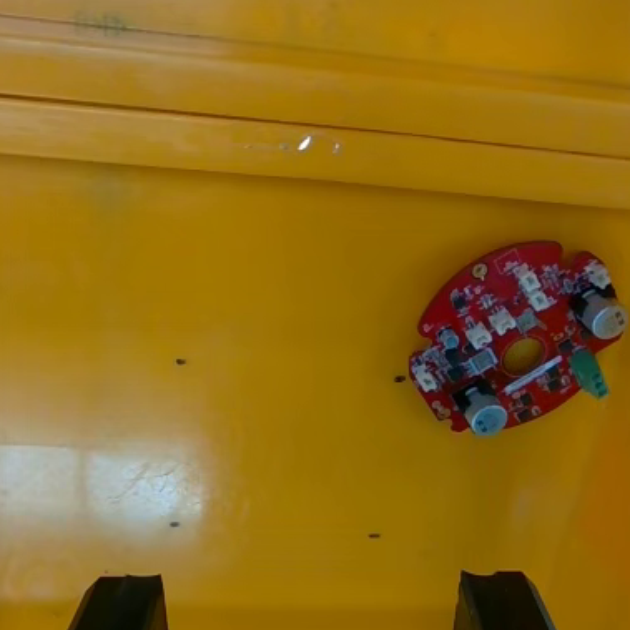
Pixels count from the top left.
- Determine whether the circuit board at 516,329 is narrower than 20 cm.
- Yes.
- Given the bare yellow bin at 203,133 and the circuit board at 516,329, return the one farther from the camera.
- The circuit board.
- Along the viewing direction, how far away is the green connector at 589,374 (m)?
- 0.275 m.
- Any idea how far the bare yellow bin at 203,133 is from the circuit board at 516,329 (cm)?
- 15.8 cm.
